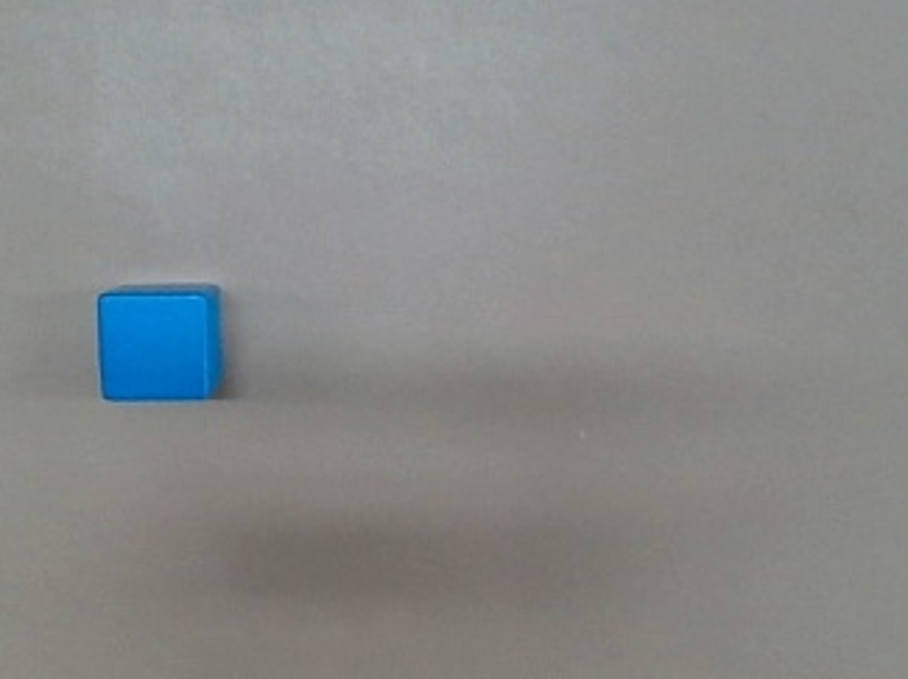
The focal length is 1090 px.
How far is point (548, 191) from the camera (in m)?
0.52
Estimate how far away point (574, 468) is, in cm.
54.9
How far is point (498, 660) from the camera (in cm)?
56.8
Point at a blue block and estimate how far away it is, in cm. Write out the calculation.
Pixel: (155, 331)
Opposite edges: (99, 343), (219, 343)
Apparent size = 219 - 99 = 120 px
Physical size ≈ 5.5 cm
Distance from the camera = focal length * physical size / apparent size = 1090 * 5.5 / 120 = 50.0 cm
